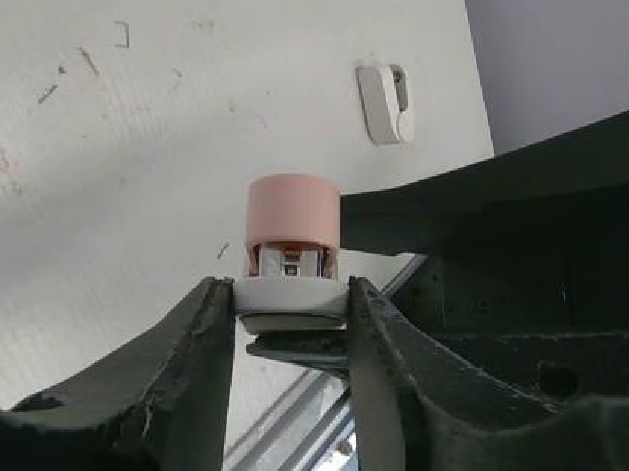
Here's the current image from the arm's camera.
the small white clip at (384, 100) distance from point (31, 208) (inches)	11
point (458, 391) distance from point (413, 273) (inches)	18
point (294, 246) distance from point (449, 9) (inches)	22
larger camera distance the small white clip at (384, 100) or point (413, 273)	point (413, 273)
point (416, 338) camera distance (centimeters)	10
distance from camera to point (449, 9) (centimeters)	62
